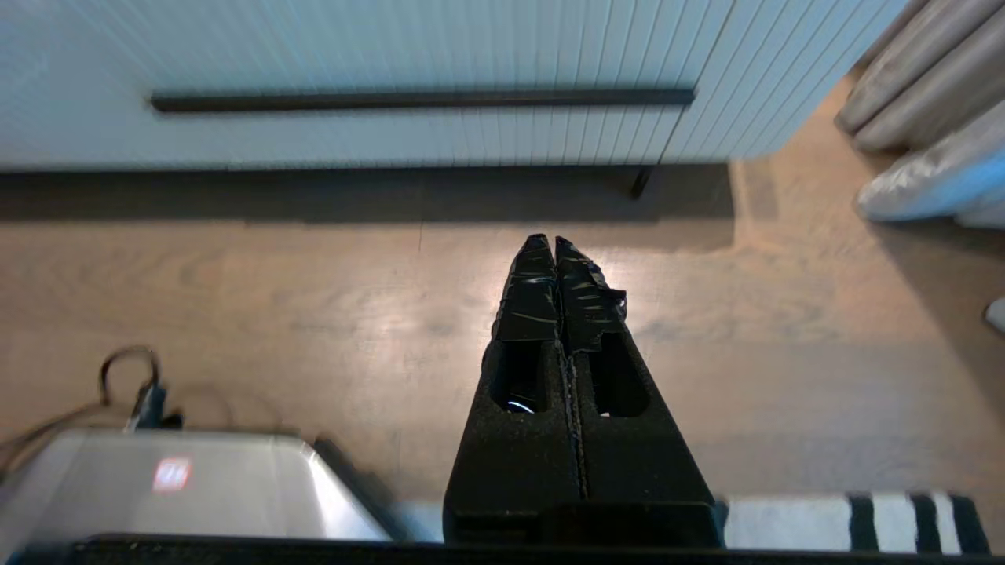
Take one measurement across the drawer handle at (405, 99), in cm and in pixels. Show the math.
Physical size ~ 59.0 cm
Edges: (149, 103), (695, 95)
Size in pixels = sqrt((695 - 149)**2 + (103 - 95)**2) = 546 px
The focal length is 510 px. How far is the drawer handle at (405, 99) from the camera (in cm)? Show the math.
Depth = focal length * physical size / size in pixels = 510 * 59.0 / 546 = 55.1 cm
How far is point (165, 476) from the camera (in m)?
0.459
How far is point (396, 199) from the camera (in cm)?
81.3
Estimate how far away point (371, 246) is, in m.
0.791
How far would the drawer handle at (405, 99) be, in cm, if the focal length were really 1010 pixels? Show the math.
Depth = focal length * physical size / size in pixels = 1010 * 59.0 / 546 = 109.1 cm
